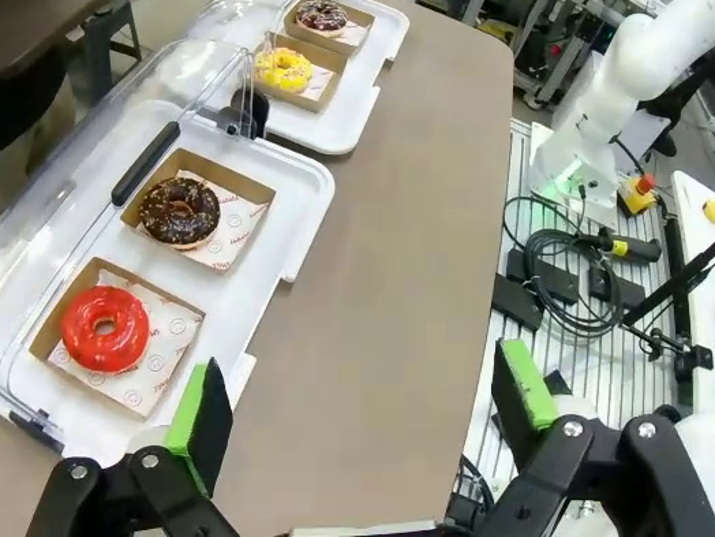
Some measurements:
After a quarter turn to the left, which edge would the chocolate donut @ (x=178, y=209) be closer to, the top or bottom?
bottom
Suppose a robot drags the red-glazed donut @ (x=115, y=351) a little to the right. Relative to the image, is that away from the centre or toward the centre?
toward the centre
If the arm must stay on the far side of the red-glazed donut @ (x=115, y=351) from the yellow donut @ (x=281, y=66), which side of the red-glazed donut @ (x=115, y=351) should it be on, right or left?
left
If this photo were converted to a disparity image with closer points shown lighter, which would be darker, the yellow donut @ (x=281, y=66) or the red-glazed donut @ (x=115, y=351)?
the yellow donut
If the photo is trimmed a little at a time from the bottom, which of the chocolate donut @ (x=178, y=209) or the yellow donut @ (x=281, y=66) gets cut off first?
the chocolate donut
